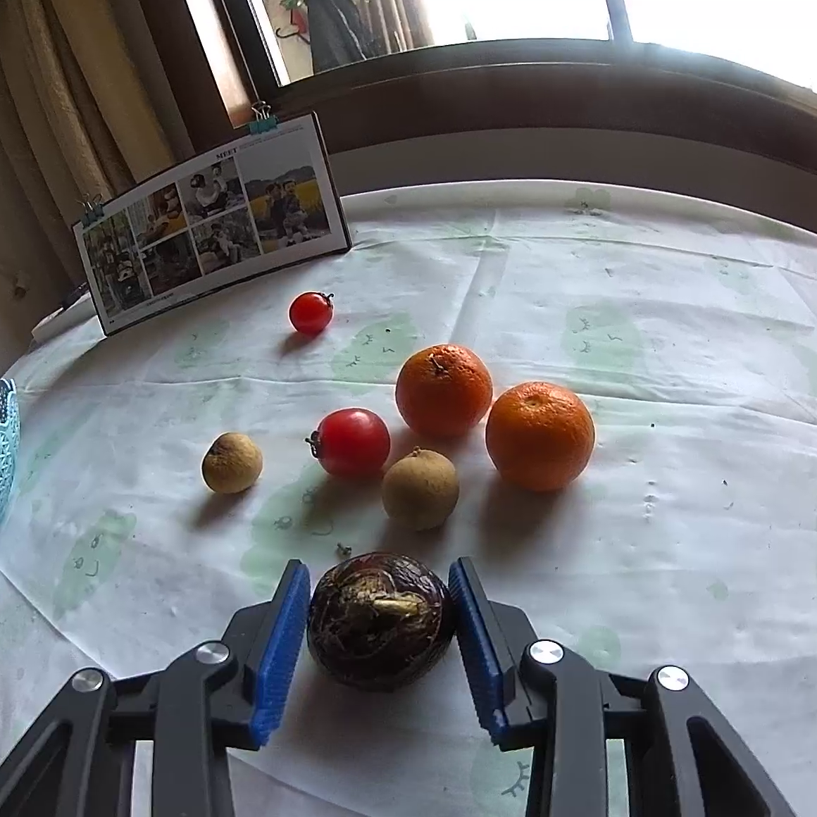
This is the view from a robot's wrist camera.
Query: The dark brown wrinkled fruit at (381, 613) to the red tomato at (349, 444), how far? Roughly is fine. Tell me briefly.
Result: Around 0.08 meters.
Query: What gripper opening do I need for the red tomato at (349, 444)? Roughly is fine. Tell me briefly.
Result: It measures about 0.03 meters.
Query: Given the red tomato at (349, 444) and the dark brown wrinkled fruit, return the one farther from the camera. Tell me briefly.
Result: Looks like the red tomato.
